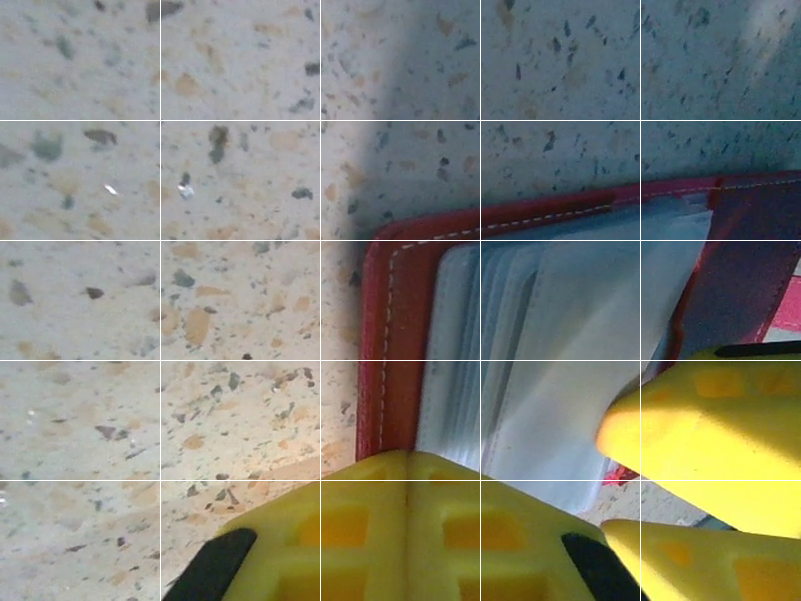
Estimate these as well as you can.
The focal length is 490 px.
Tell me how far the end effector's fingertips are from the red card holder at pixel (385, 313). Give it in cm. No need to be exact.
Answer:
The distance separating the red card holder at pixel (385, 313) from the fingertips is 4 cm.
